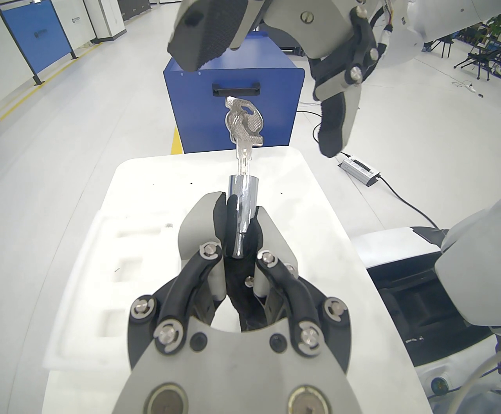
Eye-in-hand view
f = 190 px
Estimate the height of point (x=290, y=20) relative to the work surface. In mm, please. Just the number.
361

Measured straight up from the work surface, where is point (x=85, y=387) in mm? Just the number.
0

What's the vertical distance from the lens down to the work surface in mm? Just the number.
373

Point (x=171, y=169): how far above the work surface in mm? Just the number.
0

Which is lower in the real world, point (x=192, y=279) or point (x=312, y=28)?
point (x=192, y=279)

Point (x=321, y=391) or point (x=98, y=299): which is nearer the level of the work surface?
point (x=98, y=299)

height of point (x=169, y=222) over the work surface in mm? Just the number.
32

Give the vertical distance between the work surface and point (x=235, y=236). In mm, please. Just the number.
280

